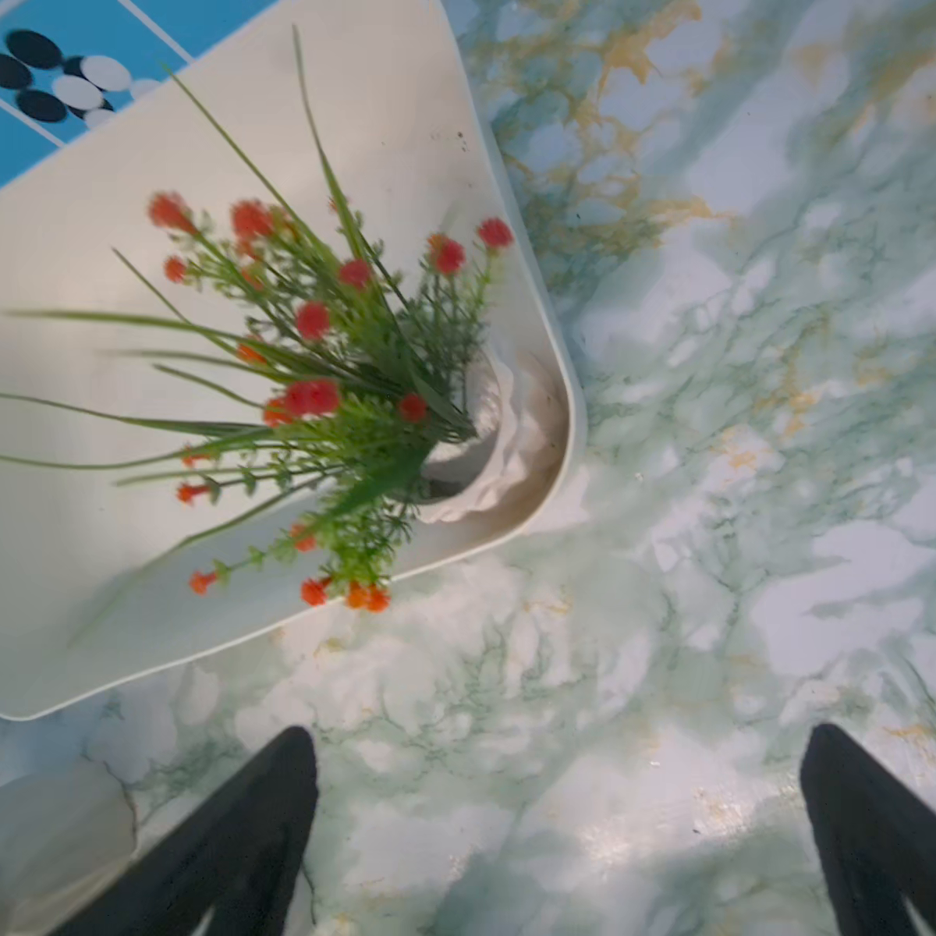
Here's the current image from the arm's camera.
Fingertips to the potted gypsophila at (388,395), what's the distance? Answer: Close to 11.2 centimeters.
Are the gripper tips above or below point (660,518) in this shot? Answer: The gripper tips appear below point (660,518) in the shot.
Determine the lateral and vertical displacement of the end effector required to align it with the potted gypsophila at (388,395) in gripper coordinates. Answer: You'd move 4.9 centimeters to the left and 3.1 centimeters up.
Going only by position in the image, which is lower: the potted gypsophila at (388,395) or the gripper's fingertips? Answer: In the image, the gripper's fingertips appear lower than the potted gypsophila at (388,395).
